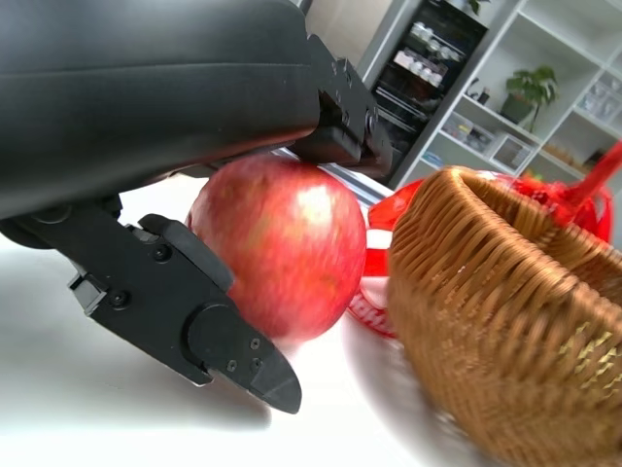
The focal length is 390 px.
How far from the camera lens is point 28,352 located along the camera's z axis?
105 millimetres

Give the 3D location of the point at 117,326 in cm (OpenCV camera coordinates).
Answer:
(-4.2, 1.9, 8.0)

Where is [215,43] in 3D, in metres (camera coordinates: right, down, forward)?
(-0.017, -0.032, 0.065)

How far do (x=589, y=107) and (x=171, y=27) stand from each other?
4.013 m

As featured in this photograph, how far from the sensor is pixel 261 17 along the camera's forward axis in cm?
7.1

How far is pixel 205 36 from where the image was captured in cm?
6.3

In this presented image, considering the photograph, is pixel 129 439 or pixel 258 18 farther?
pixel 129 439

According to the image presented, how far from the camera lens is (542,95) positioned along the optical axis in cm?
319.4

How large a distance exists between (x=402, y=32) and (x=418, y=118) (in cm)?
62.9

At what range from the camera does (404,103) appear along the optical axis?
2.988 m

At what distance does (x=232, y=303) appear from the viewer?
0.097 meters

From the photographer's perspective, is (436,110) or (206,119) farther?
(436,110)

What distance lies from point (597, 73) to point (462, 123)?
107.6cm

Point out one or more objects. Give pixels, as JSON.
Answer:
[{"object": "apple", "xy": [277, 244]}]

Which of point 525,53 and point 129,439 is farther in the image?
point 525,53

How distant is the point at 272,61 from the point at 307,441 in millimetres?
111

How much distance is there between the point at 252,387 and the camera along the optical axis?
0.338 ft

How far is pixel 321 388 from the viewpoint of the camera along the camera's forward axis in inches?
5.67
